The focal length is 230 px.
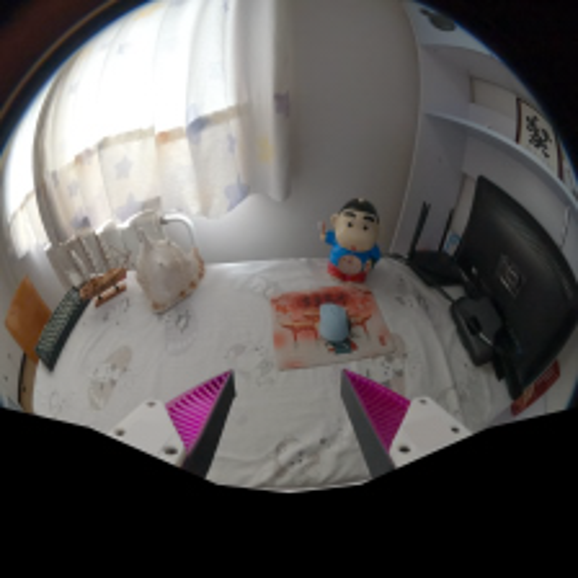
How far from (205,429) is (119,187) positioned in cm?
82.9

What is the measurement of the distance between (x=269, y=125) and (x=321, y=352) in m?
0.60

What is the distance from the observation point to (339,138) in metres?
0.60

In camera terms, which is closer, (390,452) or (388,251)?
(390,452)

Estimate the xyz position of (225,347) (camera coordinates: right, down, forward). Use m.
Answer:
(-0.134, 0.124, 0.453)

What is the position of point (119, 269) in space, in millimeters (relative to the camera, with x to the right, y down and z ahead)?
(-487, -53, 512)

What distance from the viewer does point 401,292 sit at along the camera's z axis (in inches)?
22.77

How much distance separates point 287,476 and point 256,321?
338 mm

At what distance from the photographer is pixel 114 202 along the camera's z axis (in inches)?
22.12

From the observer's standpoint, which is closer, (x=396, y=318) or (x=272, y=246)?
(x=396, y=318)

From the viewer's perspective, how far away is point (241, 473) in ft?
0.89

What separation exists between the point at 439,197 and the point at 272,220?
69.9 cm

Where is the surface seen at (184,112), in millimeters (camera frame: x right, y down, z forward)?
(-290, -486, 421)

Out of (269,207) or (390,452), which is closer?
(390,452)

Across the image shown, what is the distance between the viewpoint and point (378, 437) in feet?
0.24

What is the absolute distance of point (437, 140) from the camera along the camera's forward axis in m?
0.54

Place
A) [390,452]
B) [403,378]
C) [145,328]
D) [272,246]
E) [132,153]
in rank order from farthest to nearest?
1. [272,246]
2. [132,153]
3. [145,328]
4. [403,378]
5. [390,452]

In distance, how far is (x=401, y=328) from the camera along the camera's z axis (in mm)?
492

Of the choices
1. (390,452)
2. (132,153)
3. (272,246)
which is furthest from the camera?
(272,246)

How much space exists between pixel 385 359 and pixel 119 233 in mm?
924

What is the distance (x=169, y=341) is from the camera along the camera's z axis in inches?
17.64

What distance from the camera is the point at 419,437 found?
65 mm

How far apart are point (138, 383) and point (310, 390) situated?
0.36 metres
